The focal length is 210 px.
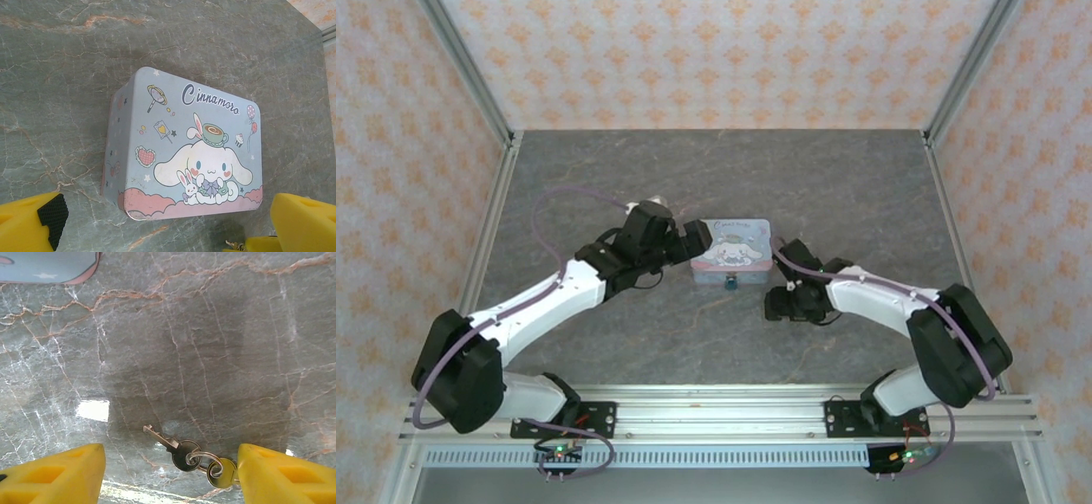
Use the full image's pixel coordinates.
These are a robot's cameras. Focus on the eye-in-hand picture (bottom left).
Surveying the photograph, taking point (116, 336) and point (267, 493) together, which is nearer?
point (267, 493)

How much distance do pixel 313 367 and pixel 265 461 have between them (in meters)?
0.04

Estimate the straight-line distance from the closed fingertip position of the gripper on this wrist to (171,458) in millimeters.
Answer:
8

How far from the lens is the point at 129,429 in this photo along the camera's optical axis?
0.10 m

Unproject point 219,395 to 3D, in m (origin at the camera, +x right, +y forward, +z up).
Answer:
(0.021, 0.088, -0.008)

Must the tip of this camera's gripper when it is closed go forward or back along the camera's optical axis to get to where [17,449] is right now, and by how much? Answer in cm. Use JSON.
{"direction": "forward", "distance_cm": 2.2}

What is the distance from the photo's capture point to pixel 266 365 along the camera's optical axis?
8.1cm

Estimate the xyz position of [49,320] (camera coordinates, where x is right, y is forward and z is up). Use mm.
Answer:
(-55, 92, 25)

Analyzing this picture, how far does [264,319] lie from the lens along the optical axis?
7.7cm

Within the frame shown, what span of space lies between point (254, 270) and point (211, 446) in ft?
0.24

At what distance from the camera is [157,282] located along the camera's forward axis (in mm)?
80

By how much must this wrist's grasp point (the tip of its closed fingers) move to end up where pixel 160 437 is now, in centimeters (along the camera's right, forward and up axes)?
(-0.5, 0.4, 0.6)

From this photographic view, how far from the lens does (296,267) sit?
71 millimetres

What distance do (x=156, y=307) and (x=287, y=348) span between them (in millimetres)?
54

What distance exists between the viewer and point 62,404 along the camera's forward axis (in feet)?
0.34

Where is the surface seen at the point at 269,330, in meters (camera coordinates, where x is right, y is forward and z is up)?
(0.038, 0.078, 0.018)

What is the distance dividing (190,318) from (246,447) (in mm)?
58

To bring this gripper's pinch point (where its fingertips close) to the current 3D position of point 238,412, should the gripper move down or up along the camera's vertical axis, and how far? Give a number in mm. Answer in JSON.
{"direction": "up", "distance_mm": 20}

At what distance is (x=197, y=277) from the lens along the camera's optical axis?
7.7 cm

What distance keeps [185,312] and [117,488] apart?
9.6cm

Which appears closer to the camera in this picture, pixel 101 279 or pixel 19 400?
pixel 101 279

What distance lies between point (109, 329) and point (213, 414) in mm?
58

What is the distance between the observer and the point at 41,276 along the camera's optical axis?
0.232 feet

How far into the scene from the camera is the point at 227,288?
0.08 m

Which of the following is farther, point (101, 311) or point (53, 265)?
point (101, 311)
